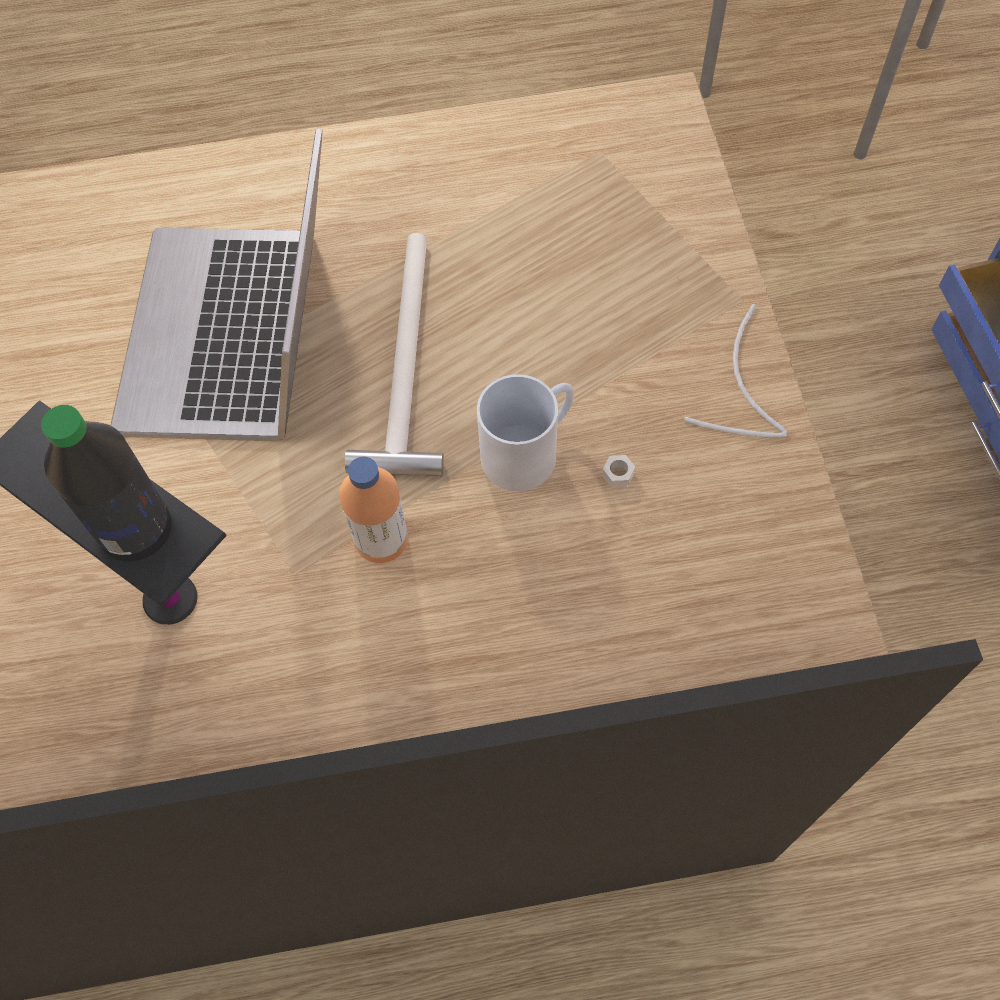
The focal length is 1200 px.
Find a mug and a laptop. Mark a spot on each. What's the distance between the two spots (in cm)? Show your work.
Mug: at (520, 421), depth ≈ 139.1 cm
Laptop: at (218, 330), depth ≈ 145.8 cm
Difference across the image ≈ 38.4 cm
Depth difference = 145.8 - 139.1 = 6.7 cm
Distance = √(difference across the image² + depth difference²) = √(38.4² + 6.7²) = 39.0 cm
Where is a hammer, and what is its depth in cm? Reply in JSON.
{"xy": [405, 378], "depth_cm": 140.7}
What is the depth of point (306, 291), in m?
1.497
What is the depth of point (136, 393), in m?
1.421
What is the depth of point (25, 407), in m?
1.431
